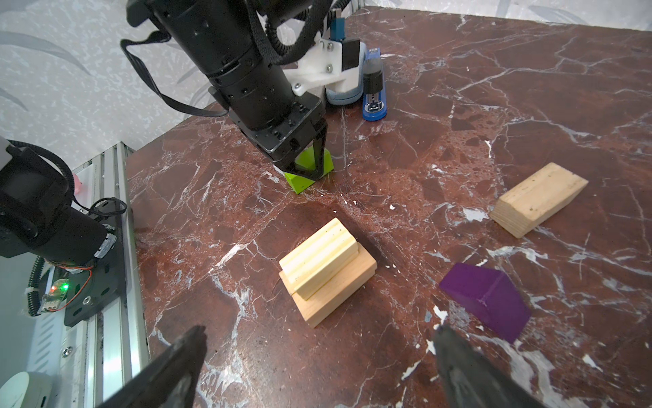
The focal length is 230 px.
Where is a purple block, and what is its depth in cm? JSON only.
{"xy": [481, 288], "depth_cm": 16.9}
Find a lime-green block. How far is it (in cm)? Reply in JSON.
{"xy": [300, 183], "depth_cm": 29.9}
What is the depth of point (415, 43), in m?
0.45
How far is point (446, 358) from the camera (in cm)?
8.5
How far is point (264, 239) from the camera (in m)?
0.28
